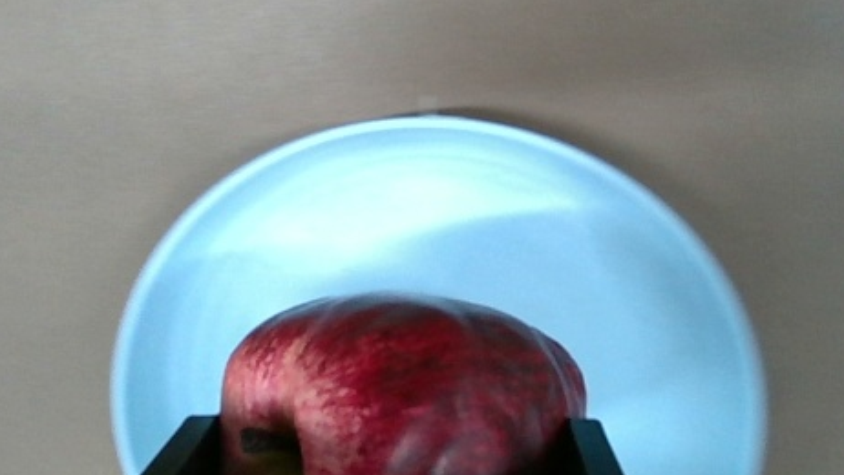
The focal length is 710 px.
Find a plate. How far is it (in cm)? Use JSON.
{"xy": [497, 216], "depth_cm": 21.2}
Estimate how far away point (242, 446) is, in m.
0.14
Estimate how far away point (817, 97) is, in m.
0.21
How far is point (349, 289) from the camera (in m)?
0.22
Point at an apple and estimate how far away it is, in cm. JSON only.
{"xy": [391, 422], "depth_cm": 12.3}
